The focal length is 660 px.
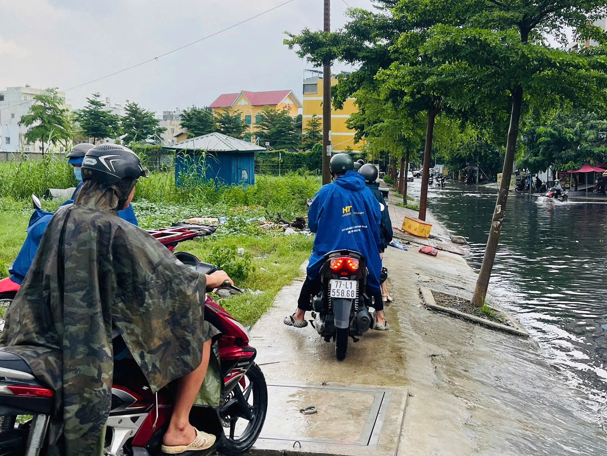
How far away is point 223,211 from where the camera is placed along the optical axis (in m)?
17.5

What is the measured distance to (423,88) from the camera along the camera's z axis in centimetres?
1061

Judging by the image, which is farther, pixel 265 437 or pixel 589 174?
pixel 589 174

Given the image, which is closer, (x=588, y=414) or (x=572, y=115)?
(x=588, y=414)

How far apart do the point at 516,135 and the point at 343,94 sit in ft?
39.8

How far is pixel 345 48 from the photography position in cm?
1901

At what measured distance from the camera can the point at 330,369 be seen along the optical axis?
18.9 feet

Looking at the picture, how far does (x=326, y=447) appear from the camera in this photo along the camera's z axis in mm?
4046

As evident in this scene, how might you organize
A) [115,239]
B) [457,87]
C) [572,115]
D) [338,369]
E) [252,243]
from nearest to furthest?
[115,239] → [338,369] → [457,87] → [252,243] → [572,115]

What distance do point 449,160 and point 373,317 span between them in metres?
69.8

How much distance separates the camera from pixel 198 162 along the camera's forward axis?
22621 mm

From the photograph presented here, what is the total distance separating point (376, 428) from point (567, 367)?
448 cm

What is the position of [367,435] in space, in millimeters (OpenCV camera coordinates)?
(414, 1338, 4244)

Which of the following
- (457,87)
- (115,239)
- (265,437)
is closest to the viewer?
(115,239)

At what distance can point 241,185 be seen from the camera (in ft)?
74.6

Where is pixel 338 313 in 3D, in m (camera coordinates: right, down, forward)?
(0.31, 0.75, 5.79)

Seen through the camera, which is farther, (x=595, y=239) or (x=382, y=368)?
(x=595, y=239)

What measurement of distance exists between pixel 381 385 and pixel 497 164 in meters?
69.8

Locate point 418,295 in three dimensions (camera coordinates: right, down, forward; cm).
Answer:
(175, 104, 997)

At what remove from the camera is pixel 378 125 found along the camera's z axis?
27.4m

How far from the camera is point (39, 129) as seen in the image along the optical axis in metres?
50.1

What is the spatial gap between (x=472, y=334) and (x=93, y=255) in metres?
6.63

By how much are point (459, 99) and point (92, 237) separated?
780 cm
